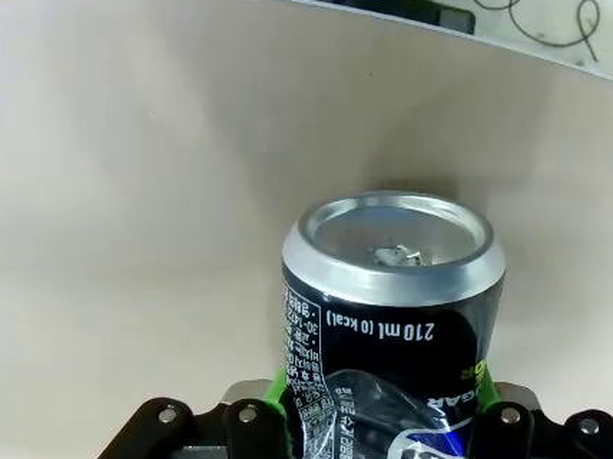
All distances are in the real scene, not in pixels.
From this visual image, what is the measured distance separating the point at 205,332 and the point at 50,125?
81 mm

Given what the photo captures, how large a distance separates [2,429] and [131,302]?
10.6 cm

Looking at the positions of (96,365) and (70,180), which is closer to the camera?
(70,180)

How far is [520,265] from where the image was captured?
0.155 metres

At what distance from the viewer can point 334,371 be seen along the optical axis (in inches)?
4.39

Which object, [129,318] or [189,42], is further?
[129,318]

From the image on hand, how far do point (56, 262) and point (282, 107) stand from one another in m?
0.088

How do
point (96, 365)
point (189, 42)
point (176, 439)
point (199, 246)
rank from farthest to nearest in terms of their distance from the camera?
1. point (96, 365)
2. point (199, 246)
3. point (189, 42)
4. point (176, 439)

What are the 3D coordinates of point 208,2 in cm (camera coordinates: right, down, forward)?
(-2.6, -5.8, 12.3)

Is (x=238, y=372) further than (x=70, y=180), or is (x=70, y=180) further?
(x=238, y=372)

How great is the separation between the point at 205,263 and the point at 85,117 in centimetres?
5.6

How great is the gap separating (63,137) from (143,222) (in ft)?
0.113

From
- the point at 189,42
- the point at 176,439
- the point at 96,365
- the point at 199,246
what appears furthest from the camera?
the point at 96,365

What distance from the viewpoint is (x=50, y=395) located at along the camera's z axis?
7.07 inches

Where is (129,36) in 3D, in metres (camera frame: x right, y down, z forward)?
(-0.047, -0.051, 0.126)

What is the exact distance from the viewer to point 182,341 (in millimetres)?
167

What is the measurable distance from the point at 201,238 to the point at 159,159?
26 mm

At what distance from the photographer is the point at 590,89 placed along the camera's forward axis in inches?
5.13

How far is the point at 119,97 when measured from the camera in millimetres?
133

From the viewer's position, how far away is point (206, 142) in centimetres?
13.8

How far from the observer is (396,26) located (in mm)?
125

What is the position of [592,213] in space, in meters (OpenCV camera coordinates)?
(0.090, -0.005, 0.147)

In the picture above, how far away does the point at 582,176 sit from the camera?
0.142m
